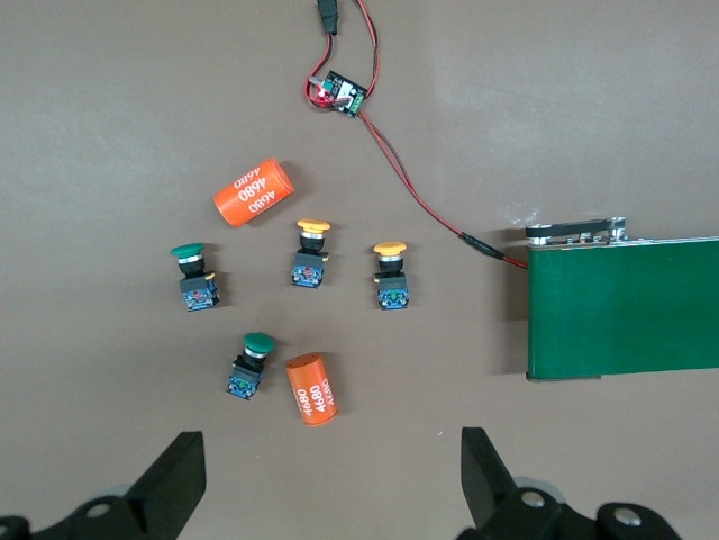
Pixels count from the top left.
- Is the green-capped button seen at (x=261, y=343) positioned to the left or right of the gripper in this frame?
- For alignment with the green-capped button seen at (x=261, y=343), the direction of travel is left.
- For a straight-on approach to the orange cylinder seen at (x=263, y=186), what lateral and vertical repositioning does the gripper need first? Use cm.
- For a straight-on approach to the orange cylinder seen at (x=263, y=186), shift the end effector 10.1 cm left and 13.2 cm up.
- Please tell me if, in the camera image, the end effector must shift up or down to be aimed at the yellow button seen at (x=388, y=248).
- Aiming the end effector at the yellow button seen at (x=388, y=248) requires, in the camera image, a move up.
- how far left-right is the yellow button seen at (x=388, y=248) relative to the hand
Use cm.
- To line the gripper up with the yellow button seen at (x=388, y=248), it needs to move 3.9 cm right.
